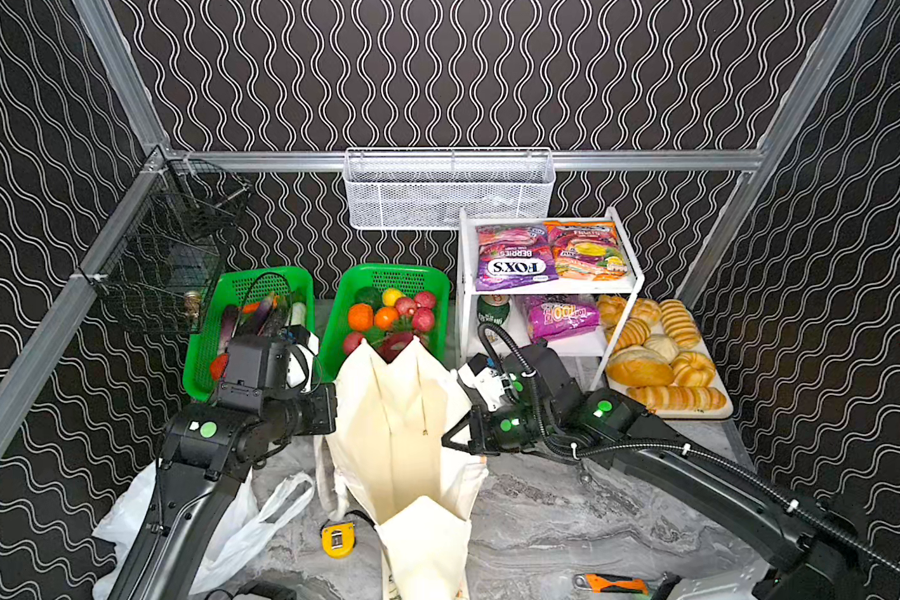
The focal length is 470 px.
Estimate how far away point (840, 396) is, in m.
0.765
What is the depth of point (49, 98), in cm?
67.4
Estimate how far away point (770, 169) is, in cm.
94.2
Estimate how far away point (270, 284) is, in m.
1.188
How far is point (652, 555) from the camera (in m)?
0.841
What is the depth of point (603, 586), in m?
0.801
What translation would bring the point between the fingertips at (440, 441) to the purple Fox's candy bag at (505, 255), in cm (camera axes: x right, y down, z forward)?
11.0, -29.8, 7.5
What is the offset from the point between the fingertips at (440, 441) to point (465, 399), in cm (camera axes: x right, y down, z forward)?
3.7, -6.5, -0.9
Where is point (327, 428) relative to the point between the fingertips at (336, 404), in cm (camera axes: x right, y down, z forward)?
1.0, 2.0, -10.7
